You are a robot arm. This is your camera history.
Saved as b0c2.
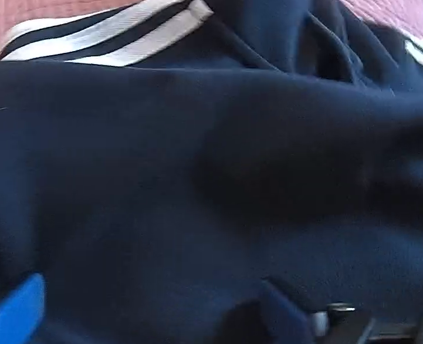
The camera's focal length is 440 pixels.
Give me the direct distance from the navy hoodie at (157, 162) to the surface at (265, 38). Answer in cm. ~12.5 cm
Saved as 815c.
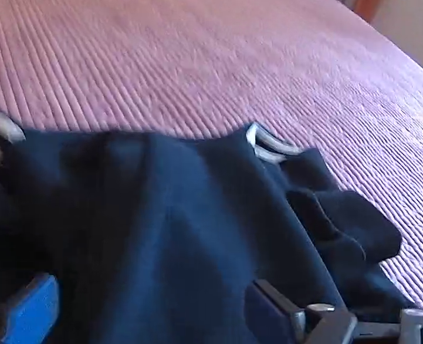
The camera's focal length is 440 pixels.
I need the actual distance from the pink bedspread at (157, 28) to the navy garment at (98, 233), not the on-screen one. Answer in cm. ~46.5 cm
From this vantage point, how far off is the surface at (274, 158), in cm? ~45.3 cm
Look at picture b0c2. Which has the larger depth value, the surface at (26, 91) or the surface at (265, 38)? the surface at (265, 38)
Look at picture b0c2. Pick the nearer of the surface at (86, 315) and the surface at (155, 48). the surface at (86, 315)
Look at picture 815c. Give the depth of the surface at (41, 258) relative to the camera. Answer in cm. ~25.0 cm
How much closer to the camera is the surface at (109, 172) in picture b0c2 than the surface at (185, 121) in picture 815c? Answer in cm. 32.1 cm
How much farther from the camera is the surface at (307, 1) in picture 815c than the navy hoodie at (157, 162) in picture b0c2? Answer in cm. 101.6 cm
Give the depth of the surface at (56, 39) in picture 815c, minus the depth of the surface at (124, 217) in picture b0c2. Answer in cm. 36.5 cm
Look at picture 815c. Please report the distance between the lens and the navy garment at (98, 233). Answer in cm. ~24.9 cm
